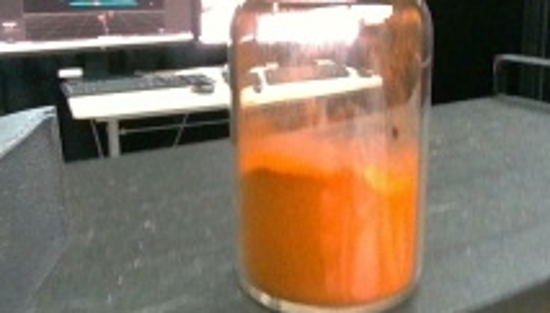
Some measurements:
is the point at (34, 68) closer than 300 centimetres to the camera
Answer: yes
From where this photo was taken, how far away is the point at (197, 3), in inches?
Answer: Maybe 67 inches.
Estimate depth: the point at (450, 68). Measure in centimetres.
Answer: Looks like 171 centimetres.
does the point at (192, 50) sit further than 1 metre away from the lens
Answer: yes
